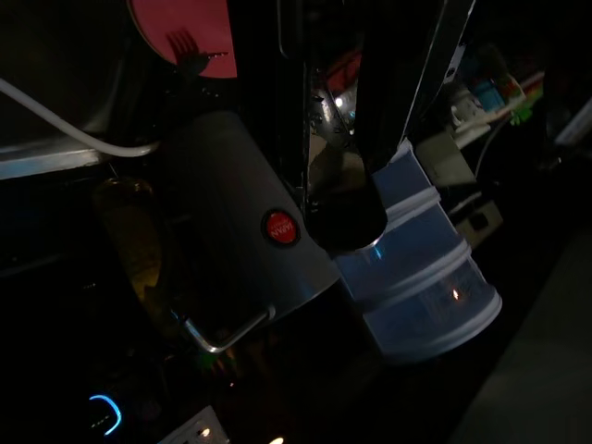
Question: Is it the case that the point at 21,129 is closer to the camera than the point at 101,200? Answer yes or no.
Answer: yes

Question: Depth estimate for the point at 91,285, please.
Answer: about 18.8 inches

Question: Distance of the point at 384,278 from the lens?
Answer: about 22.3 inches

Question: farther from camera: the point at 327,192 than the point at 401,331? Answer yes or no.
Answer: no

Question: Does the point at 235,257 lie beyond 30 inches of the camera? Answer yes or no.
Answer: no

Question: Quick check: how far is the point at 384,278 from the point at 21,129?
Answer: about 19.6 inches

